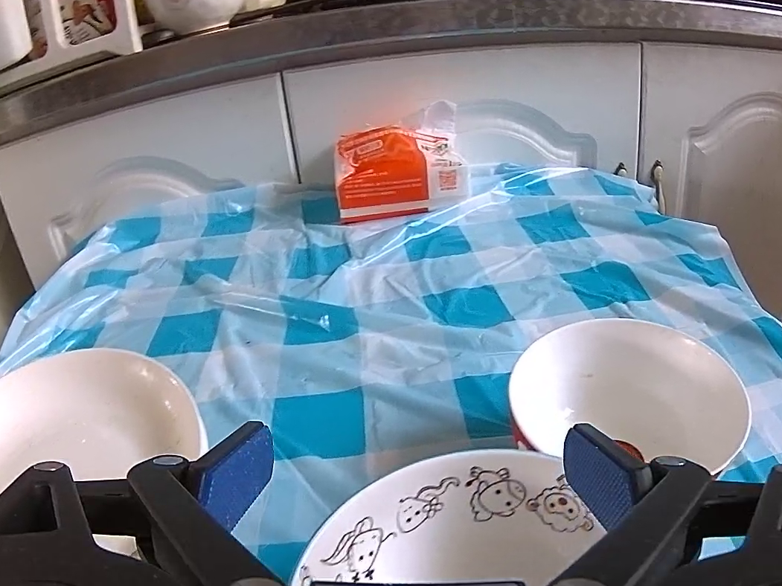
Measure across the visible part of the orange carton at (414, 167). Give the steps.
Actual size: about 12.0 cm
Edges: (335, 179), (464, 161)
Apparent size = sqrt((464 - 335)^2 + (179 - 161)^2) = 130 px
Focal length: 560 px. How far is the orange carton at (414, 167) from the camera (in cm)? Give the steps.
Distance from the camera = focal length * actual size / apparent size = 560 * 12.0 / 130 = 51.7 cm
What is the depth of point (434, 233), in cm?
49.1
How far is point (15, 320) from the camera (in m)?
0.396
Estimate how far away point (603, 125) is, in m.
0.592
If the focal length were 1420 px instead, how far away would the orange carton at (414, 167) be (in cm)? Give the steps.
Distance from the camera = focal length * actual size / apparent size = 1420 * 12.0 / 130 = 131.1 cm
